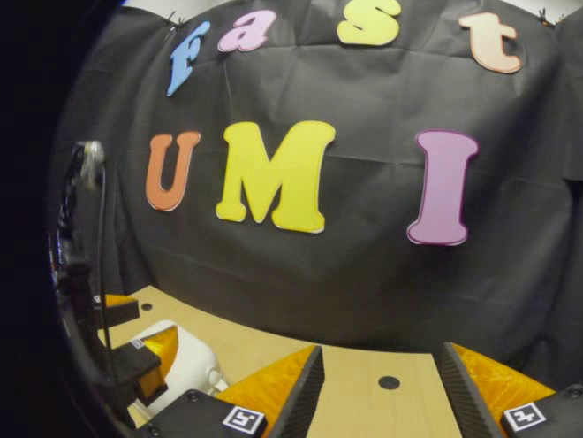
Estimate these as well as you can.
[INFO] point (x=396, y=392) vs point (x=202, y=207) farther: Point (x=202, y=207).
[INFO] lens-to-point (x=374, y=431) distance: 0.415 m.
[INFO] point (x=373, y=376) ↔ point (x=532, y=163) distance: 0.777 m.
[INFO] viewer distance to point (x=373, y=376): 0.605 m.
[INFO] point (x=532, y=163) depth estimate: 0.566 m.
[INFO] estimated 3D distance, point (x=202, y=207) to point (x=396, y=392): 0.784 m.
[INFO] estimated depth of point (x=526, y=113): 0.546 m.
